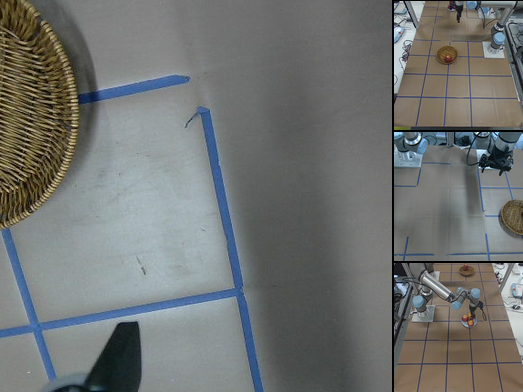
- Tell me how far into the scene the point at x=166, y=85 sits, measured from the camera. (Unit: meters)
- 0.42 metres.
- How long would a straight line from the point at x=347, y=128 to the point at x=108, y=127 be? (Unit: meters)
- 0.24 metres.
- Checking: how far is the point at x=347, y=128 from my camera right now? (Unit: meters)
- 0.42 metres.
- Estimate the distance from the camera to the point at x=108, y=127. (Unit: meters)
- 0.43 metres.
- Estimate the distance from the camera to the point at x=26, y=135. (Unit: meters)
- 0.44 metres.
